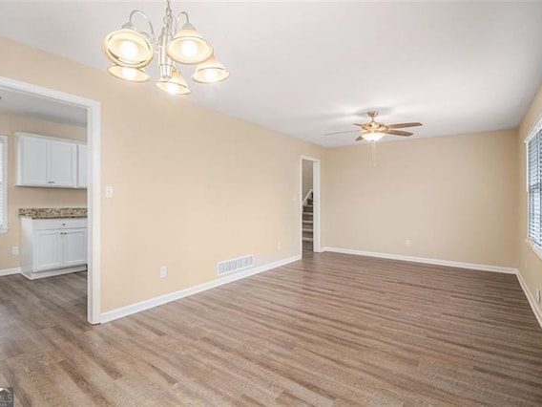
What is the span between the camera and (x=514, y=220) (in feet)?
16.7

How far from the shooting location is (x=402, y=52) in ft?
8.10

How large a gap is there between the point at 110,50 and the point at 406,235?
5964 millimetres

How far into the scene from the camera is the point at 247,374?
6.77 ft

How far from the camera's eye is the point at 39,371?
202 centimetres

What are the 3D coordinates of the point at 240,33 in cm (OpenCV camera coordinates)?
(-23, -126, 218)

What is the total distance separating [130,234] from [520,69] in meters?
4.10

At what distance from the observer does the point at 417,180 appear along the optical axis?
5.90 metres

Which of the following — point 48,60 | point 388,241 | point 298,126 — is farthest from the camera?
point 388,241

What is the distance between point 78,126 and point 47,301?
3274 mm

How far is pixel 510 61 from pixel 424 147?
3.30 meters

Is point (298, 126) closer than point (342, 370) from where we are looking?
No

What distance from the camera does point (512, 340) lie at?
265cm

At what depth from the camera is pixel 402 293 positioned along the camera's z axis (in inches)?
154

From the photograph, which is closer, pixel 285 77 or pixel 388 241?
pixel 285 77

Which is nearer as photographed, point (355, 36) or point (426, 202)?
point (355, 36)

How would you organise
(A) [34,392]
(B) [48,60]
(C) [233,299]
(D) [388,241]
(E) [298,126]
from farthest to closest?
(D) [388,241], (E) [298,126], (C) [233,299], (B) [48,60], (A) [34,392]

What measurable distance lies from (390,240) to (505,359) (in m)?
3.97

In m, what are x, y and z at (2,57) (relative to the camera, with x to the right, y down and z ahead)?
(-2.12, -1.15, 2.23)

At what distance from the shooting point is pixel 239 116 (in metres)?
4.39

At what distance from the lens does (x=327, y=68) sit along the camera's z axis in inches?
109

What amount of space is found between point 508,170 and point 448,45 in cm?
384

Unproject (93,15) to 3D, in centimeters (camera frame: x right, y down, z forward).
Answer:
(-122, -128, 196)
